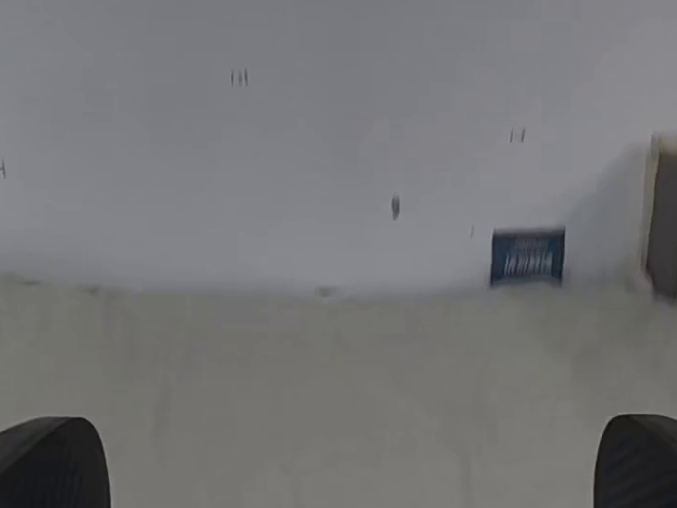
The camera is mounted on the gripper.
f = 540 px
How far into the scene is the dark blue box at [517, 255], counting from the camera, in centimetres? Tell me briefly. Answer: The range from the camera to the dark blue box at [517, 255] is 118.6 cm.
